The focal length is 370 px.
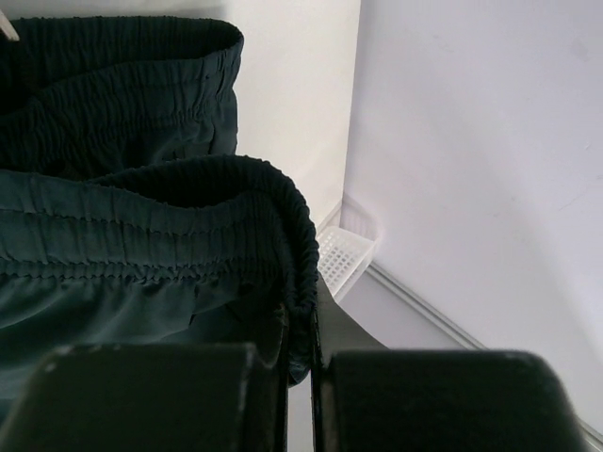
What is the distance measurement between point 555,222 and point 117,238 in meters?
0.420

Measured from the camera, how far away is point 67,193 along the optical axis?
5.24 inches

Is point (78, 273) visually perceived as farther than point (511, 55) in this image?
No

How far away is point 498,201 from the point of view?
42.9 cm

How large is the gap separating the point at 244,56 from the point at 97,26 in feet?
0.354

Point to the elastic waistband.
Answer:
(273, 235)

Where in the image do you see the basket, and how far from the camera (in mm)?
[344, 255], 758 mm

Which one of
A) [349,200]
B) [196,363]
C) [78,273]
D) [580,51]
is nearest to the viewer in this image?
[196,363]

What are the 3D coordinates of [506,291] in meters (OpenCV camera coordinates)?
(0.327, 0.101, 0.578)

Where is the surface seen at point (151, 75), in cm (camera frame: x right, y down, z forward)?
(-7.5, -7.7, 19.0)

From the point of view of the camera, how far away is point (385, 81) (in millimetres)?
408

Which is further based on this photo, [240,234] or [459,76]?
[459,76]

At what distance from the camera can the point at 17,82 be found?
16.1 cm

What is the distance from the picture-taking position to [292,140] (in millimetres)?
402

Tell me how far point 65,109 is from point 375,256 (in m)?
0.824

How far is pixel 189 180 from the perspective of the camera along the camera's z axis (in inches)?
6.25

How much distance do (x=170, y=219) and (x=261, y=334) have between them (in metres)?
0.081

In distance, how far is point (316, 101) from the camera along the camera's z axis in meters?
0.388

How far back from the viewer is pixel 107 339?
167 millimetres
